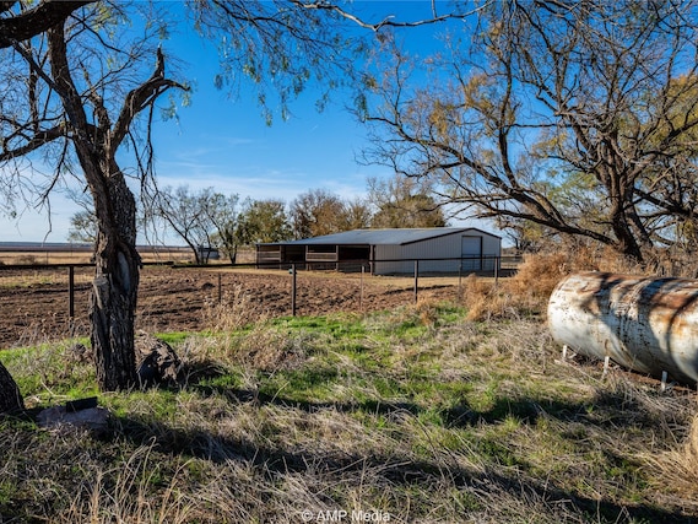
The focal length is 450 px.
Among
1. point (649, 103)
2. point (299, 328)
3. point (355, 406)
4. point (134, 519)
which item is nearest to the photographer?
point (134, 519)

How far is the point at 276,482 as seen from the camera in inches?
108

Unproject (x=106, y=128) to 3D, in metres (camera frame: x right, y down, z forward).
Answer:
(-2.28, -1.25, 4.21)

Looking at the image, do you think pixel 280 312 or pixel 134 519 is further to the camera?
pixel 280 312

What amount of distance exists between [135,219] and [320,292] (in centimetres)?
1181

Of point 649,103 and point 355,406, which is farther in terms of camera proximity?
point 649,103

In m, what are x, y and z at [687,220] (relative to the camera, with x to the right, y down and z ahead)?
(8.54, -1.05, 11.40)

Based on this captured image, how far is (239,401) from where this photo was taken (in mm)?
3987

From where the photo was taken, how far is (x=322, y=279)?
23.2 metres

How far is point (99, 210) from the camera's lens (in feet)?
13.3

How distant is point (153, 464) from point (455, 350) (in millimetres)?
4046

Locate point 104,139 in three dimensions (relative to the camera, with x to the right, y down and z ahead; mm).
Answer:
(-2244, -1126, 4117)

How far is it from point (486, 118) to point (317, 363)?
7850mm

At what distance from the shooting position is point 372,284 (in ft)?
67.5

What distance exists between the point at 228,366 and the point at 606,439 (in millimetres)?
3659

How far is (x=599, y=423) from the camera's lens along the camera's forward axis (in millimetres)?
3739

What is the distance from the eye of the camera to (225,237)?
1415 inches

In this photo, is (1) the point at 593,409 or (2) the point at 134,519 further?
(1) the point at 593,409

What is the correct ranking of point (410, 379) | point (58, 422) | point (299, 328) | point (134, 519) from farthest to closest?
point (299, 328)
point (410, 379)
point (58, 422)
point (134, 519)

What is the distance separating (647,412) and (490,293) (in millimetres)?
6182

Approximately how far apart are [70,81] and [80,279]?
21056 mm

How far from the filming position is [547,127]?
9.98 m

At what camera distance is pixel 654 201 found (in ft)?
38.7
